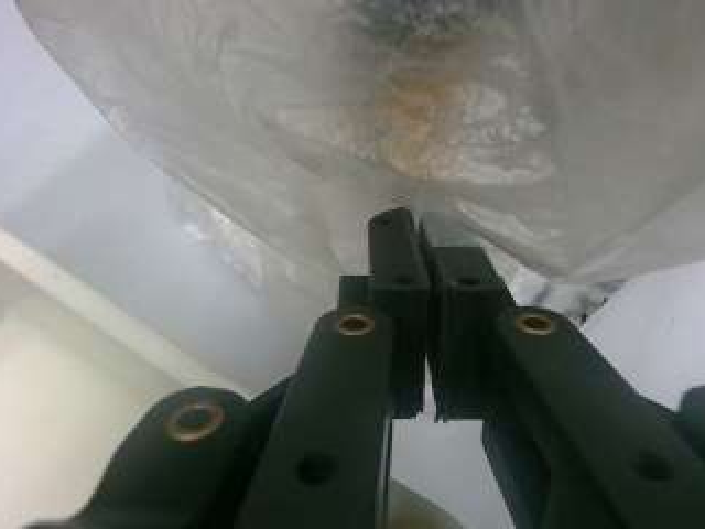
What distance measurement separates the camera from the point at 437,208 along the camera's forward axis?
11.8 centimetres

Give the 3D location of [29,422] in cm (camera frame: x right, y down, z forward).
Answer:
(-9.8, 4.8, 15.1)

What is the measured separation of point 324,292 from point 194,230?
0.061 metres

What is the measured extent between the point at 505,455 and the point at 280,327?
0.106 metres

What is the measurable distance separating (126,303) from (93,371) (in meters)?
0.026

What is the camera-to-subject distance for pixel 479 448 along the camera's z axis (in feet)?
0.473

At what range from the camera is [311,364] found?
0.068 m

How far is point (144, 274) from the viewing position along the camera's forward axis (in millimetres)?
180

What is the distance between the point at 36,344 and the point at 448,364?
0.477 ft

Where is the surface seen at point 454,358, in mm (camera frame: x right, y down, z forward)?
(18, 16, 83)

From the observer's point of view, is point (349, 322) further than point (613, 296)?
No

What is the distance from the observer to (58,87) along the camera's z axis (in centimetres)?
23.5

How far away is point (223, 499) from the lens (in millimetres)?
52

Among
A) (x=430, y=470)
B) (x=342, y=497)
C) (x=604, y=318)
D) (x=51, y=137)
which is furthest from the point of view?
(x=51, y=137)

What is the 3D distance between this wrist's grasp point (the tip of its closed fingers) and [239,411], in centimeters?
5.7

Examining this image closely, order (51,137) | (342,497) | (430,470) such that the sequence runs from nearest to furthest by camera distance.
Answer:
(342,497) < (430,470) < (51,137)

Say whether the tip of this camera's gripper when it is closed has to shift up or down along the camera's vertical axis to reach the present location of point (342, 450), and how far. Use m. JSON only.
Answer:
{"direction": "down", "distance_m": 0.025}

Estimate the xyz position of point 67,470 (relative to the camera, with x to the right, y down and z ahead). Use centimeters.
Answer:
(-8.3, 6.0, 14.3)

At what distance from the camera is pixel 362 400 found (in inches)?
2.37

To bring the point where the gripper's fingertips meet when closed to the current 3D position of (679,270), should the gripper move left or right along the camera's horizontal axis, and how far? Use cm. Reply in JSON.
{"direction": "right", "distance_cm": 11.4}

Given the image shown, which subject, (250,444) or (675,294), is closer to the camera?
(250,444)

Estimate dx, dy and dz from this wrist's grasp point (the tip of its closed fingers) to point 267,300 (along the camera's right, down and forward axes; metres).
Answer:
(-0.042, 0.018, 0.066)

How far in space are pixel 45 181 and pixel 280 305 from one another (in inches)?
4.58

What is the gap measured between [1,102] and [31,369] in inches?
5.55

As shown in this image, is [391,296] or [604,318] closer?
[391,296]

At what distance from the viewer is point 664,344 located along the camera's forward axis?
0.526ft

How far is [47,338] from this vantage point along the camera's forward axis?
165 millimetres
